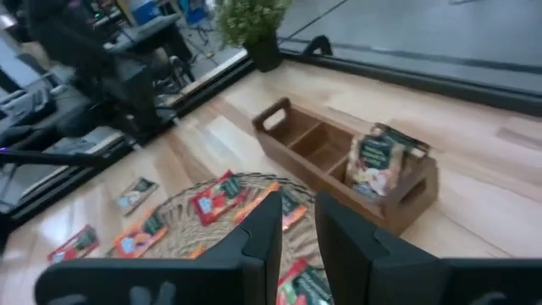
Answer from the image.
Operator: In the direction the gripper is pointing, how far off is the tray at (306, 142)?
A) 0.26 m B) 0.53 m
Robot: A)
Operator: left or right of the jaws: the tray
A) left B) right
Robot: B)
